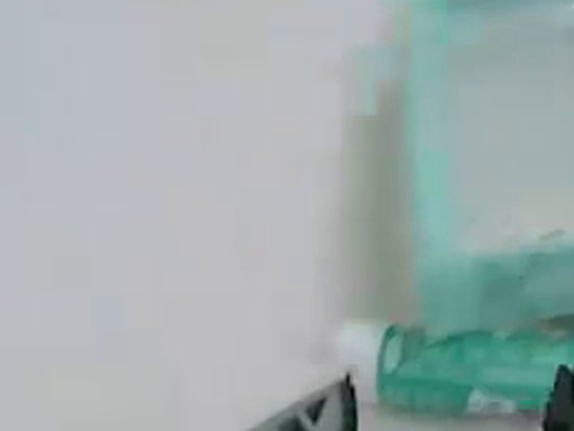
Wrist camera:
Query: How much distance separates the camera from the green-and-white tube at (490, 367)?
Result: I'd say 23 centimetres.
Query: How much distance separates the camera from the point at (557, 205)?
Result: I'd say 27 centimetres.
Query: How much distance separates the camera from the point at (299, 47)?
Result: I'd say 34 centimetres.
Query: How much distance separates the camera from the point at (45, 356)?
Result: I'd say 30 centimetres.
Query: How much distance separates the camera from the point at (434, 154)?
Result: I'd say 29 centimetres.
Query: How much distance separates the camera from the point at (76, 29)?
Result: I'd say 38 centimetres.
